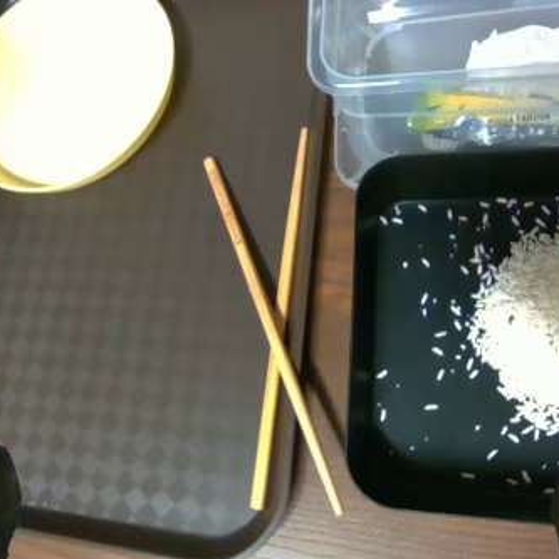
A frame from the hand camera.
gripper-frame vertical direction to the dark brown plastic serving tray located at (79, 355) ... down
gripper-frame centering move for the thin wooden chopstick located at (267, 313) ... 8 millimeters to the left, 73 millimeters down
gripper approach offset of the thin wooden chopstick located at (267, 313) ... 224 millimeters
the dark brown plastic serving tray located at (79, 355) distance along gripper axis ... 241 millimeters
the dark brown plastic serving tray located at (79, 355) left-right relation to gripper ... left
